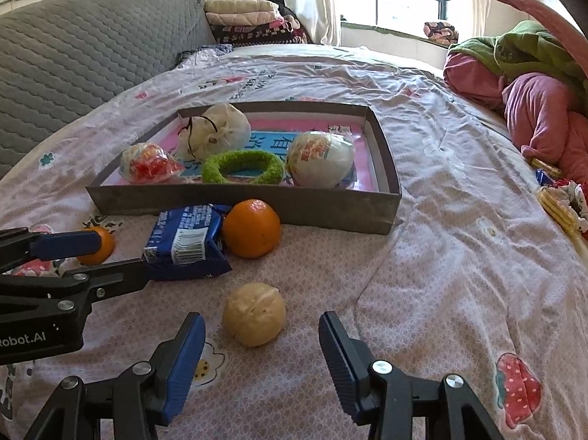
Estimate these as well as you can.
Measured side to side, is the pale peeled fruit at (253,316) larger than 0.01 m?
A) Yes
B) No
A
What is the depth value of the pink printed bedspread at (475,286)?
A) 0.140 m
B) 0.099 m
A
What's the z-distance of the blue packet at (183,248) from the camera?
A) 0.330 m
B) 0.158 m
B
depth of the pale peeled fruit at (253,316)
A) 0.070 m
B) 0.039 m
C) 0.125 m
C
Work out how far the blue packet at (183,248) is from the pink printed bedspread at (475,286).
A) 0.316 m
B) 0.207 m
B
